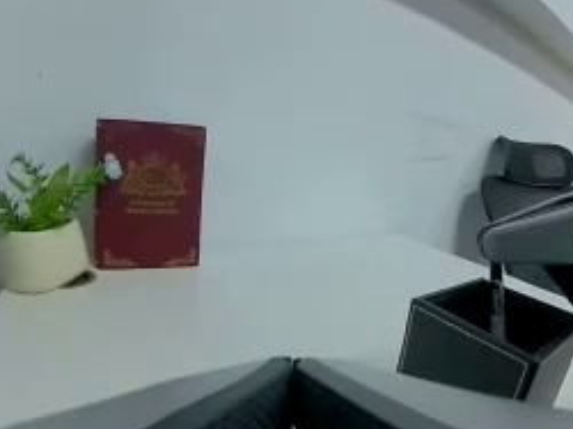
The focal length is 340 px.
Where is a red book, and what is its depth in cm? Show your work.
Position in the image: (147, 216)
Edge pixels: (98, 194), (201, 196)
Size in the image = sqrt((201 - 98)**2 + (196 - 194)**2) = 103 px
Physical size ~ 15.2 cm
Distance from the camera = focal length * physical size / size in the image = 340 * 15.2 / 103 = 50.2 cm
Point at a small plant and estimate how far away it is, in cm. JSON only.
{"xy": [42, 198], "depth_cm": 40.1}
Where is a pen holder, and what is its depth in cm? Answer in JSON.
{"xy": [448, 345], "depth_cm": 18.6}
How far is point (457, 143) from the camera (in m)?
0.954
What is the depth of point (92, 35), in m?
0.466
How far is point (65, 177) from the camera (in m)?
0.428
